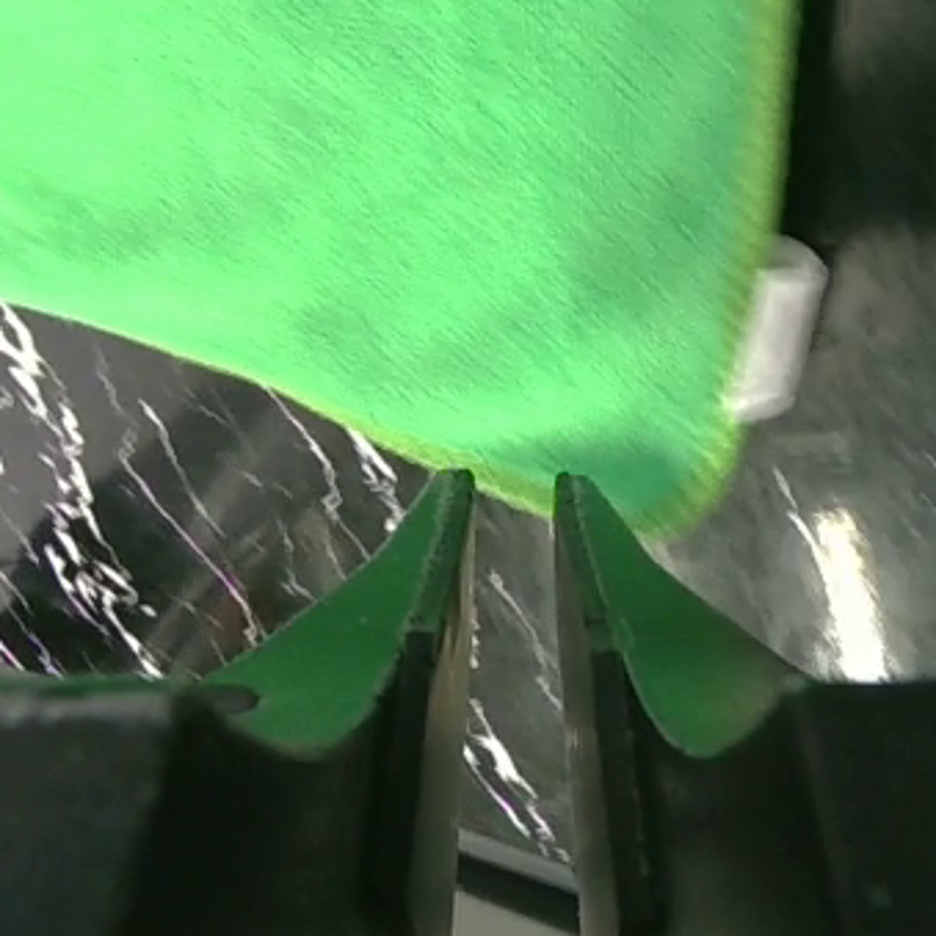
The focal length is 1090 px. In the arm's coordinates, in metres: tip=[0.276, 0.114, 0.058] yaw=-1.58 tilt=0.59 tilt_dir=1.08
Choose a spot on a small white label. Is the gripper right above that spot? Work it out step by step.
Small white label: at (793, 280)
Where the gripper would land: (633, 356)
Gap right in the image ≈ 0.022 m
Gap up in the image ≈ 0.016 m
Image right, in the arm's axes = (cos(yaw), sin(yaw)) = (cos(-1.58), sin(-1.58)) = (-0.009, -1.000)
Image up, in the arm's axes = (-sin(yaw), cos(yaw)) = (1.000, -0.009)
Move = gap right × image right + gap up × image up = 0.022 × (-0.009, -1.000) + 0.016 × (1.000, -0.009) = (0.016, -0.022) m
New position = tip + move = (0.276, 0.114) + (0.016, -0.022) = (0.292, 0.092) m
Distance to move = √(0.016² + (-0.022)²) = 0.027 m
Lined up (within 0.02 m)? 0.027 ≥ 0.02, so no
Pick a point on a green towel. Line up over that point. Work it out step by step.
Green towel: at (313, 37)
Where the gripper would land: (633, 356)
Gap right in the image ≈ -0.061 m
Gap up in the image ≈ 0.042 m
Image right, in the arm's axes = (cos(yaw), sin(yaw)) = (cos(-1.58), sin(-1.58)) = (-0.009, -1.000)
Image up, in the arm's axes = (-sin(yaw), cos(yaw)) = (1.000, -0.009)
Move = gap right × image right + gap up × image up = -0.061 × (-0.009, -1.000) + 0.042 × (1.000, -0.009) = (0.043, 0.061) m
New position = tip + move = (0.276, 0.114) + (0.043, 0.061) = (0.319, 0.175) m
Distance to move = √(0.043² + 0.061²) = 0.075 m
Already lined up (within 0.02 m)? 0.075 ≥ 0.02, so no
